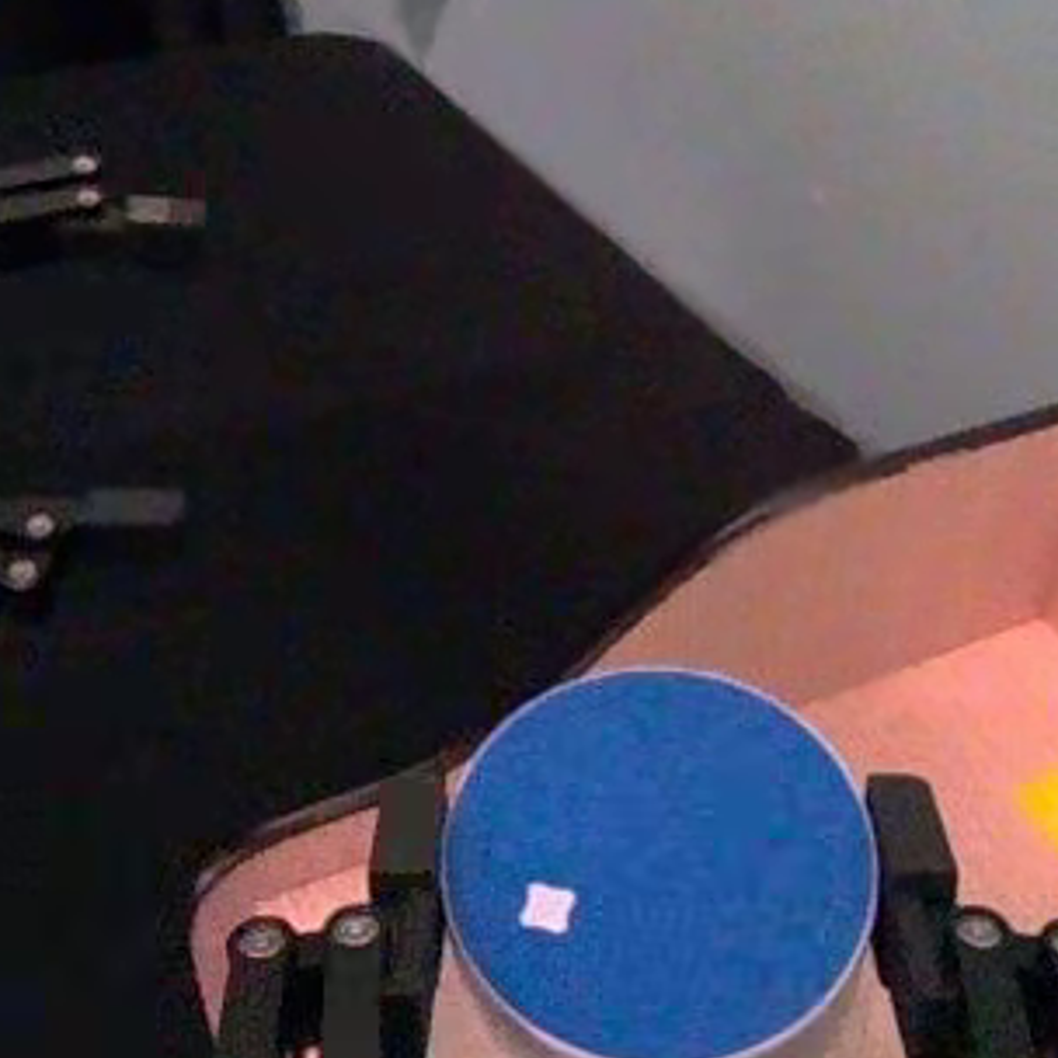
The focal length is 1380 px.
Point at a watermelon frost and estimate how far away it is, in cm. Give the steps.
Position in the image: (656, 864)
Endpoints: (440, 871), (875, 871)
Size in the image = 875 − 440 = 435 px
True size ≈ 4.7 cm
Depth = focal length × true size ÷ size in the image = 1380 × 4.7 ÷ 435 = 14.9 cm
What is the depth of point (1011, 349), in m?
0.403
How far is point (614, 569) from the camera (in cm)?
42.9
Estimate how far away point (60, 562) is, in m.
0.269
